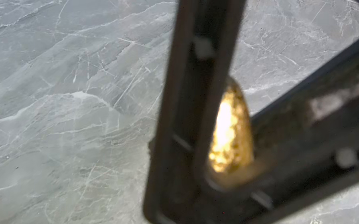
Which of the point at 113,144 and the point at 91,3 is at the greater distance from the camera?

The point at 91,3.

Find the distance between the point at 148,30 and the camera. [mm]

About 386mm.

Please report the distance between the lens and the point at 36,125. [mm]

About 296mm.

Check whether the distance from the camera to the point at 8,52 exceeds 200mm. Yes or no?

Yes.

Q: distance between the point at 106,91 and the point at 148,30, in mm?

About 114mm.

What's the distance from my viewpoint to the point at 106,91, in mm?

About 322mm.

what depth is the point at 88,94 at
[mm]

About 319mm.

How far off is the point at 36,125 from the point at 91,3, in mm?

About 208mm.

